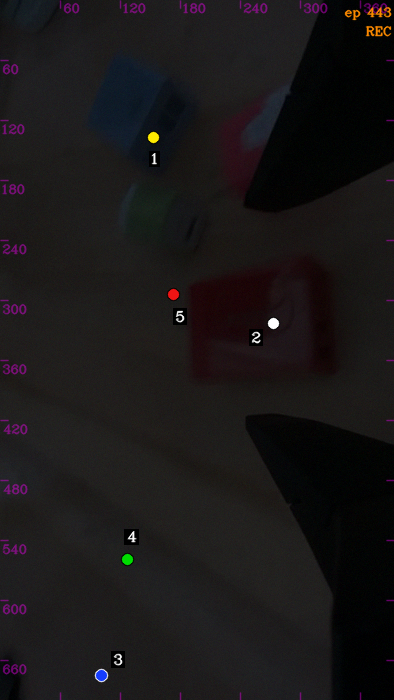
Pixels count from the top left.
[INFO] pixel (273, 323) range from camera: 13 cm
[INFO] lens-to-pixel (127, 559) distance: 20 cm
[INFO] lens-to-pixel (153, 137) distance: 19 cm
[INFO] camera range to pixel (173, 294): 19 cm
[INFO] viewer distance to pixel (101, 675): 21 cm
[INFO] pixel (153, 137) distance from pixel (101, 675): 31 cm
